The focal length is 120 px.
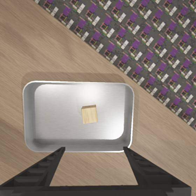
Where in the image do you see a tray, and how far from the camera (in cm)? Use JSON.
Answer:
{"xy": [64, 117], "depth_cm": 33.5}

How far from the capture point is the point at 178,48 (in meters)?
1.233

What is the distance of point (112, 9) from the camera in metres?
1.166

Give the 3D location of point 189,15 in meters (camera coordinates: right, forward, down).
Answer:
(0.945, 1.200, -0.844)

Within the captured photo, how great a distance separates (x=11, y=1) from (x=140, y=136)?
508mm

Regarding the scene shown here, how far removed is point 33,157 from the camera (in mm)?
348

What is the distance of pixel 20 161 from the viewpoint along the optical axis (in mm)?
348

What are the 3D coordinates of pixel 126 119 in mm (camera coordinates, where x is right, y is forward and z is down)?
(85, 342, 64)

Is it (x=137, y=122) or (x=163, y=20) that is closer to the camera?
(x=137, y=122)

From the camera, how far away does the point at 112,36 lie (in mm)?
1196

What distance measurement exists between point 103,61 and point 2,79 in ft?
0.923

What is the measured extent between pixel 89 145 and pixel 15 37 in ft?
1.177

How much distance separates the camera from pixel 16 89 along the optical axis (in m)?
0.324

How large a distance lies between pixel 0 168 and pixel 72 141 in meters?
0.231

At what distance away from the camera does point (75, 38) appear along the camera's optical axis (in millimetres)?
315

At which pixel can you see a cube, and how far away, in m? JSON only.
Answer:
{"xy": [89, 114], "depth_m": 0.296}

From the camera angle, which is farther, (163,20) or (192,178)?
(163,20)

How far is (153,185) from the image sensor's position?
2.99 inches

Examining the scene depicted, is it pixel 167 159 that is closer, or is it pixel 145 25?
pixel 167 159
